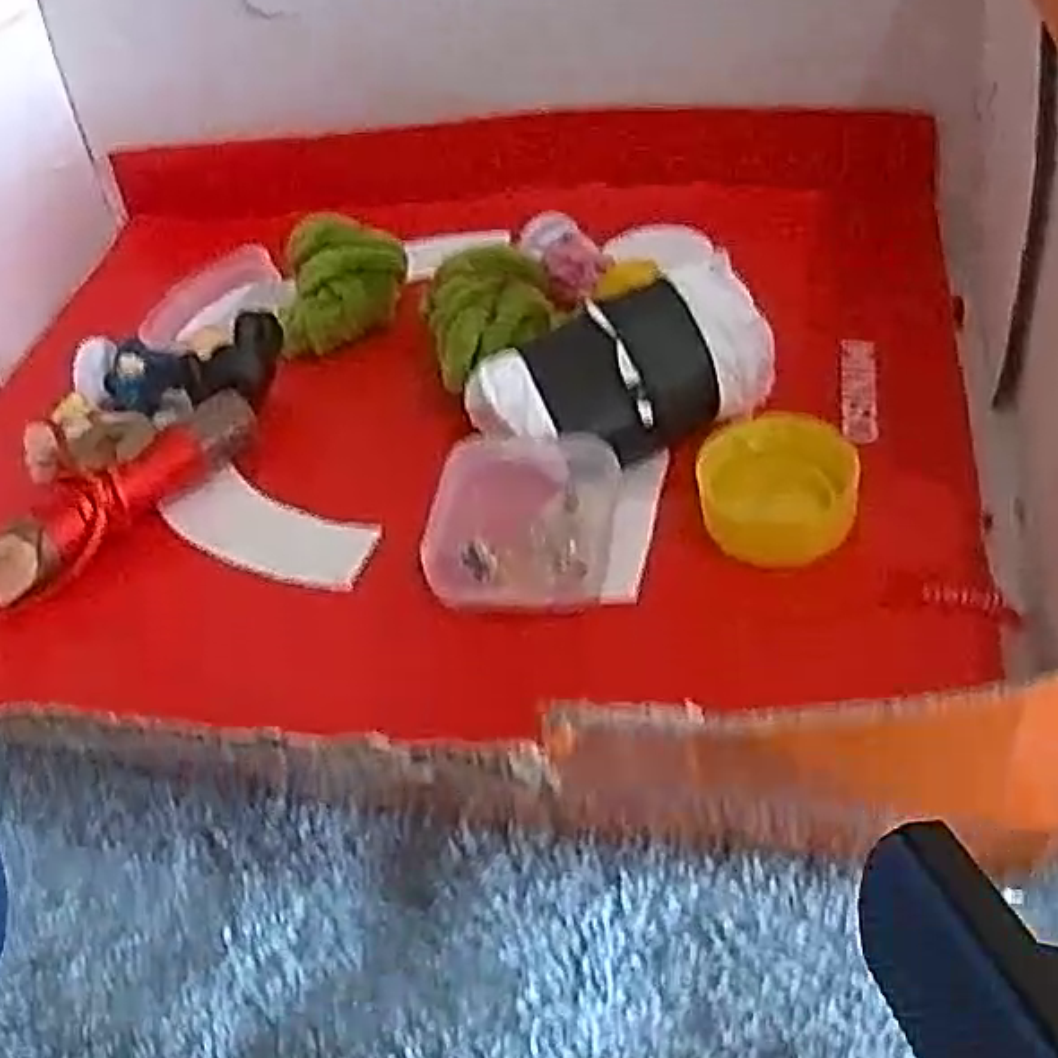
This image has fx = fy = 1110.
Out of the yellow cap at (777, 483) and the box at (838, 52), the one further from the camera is the box.
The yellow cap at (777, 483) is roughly 3 cm across.
